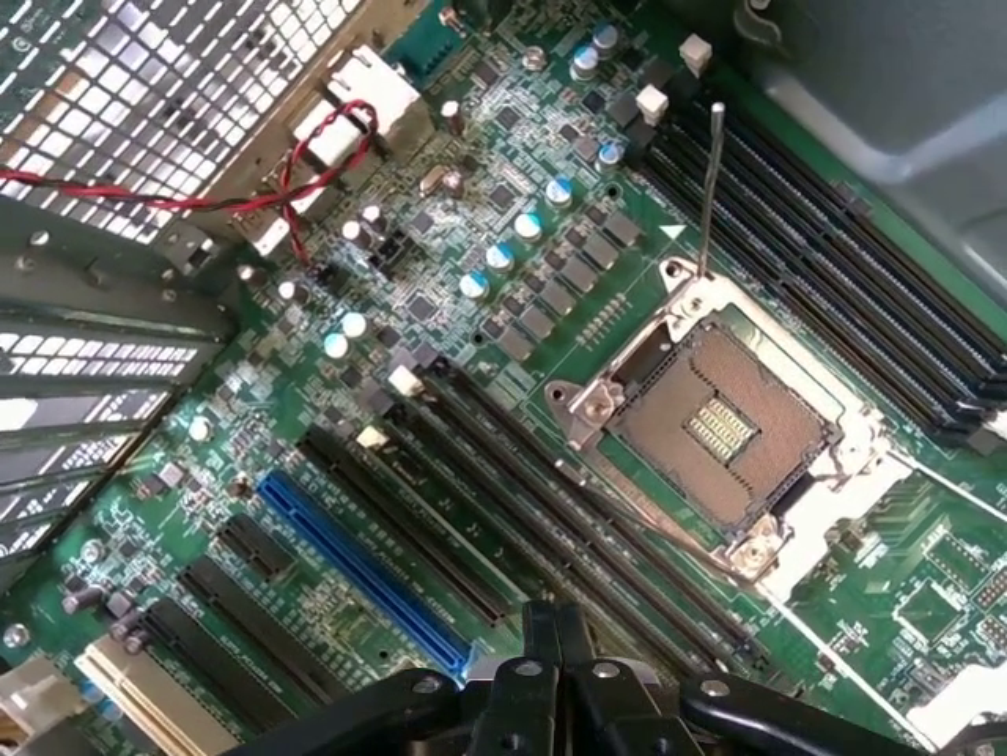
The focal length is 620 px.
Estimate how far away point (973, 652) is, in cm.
20.4
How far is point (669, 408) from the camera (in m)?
0.206
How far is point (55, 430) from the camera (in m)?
0.171
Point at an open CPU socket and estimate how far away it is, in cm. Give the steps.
Pixel: (726, 416)
Endpoints: (673, 486), (804, 348)
Size in pixels = √((804 - 673)² + (486 - 348)²) = 190 px
Actual size ≈ 6.3 cm
Depth = focal length · actual size / size in pixels = 620 · 6.3 / 190 = 20.6 cm
